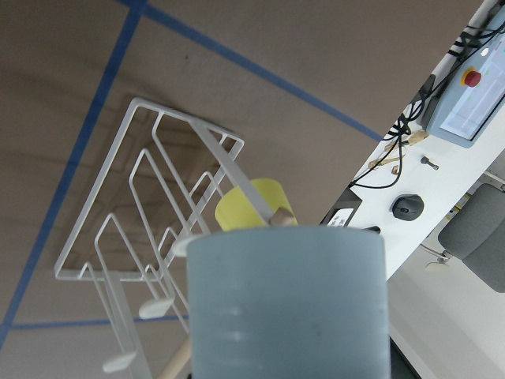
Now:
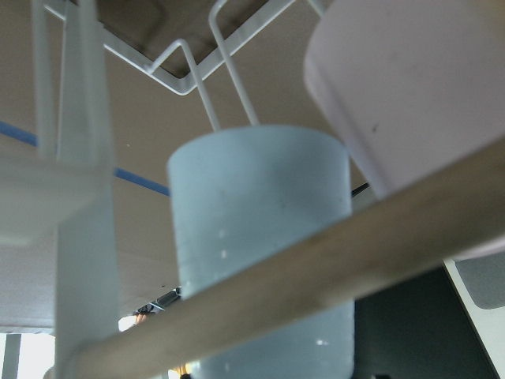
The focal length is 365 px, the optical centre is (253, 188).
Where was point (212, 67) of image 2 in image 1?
[167, 266]
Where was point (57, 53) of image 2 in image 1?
[102, 289]
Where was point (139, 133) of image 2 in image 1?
[146, 300]
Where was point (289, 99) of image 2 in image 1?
hidden
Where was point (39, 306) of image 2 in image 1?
out of view
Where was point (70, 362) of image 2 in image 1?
out of view
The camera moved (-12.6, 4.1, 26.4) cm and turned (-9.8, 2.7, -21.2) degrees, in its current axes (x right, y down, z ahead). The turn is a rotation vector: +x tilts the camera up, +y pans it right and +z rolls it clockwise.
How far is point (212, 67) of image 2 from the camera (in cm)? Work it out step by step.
Same point in image 1: (167, 266)
Lens distortion: small
Without the rotation = (167, 266) rotated by (9.8, -2.7, 21.2) degrees = (139, 165)
Shift in y = 165 − 67 = 98 px
Pixels from centre = 165 − 188 = -23 px
Depth = (focal length × move down − pixels from centre × move ahead) / shift = (365 × 4.1 − (-23) × 26.4) / 98 = (1496.5 − (-607.2)) / 98 = 2103.7 / 98 = 21.5 cm
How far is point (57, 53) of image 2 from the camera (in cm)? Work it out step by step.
Same point in image 1: (102, 289)
Lens distortion: small
Without the rotation = (102, 289) rotated by (9.8, -2.7, 21.2) degrees = (70, 163)
Shift in y = 163 − 53 = 110 px
Pixels from centre = 163 − 188 = -25 px
Depth = (focal length × move down − pixels from centre × move ahead) / shift = (365 × 4.1 − (-25) × 26.4) / 110 = (1496.5 − (-660)) / 110 = 2156.5 / 110 = 19.6 cm
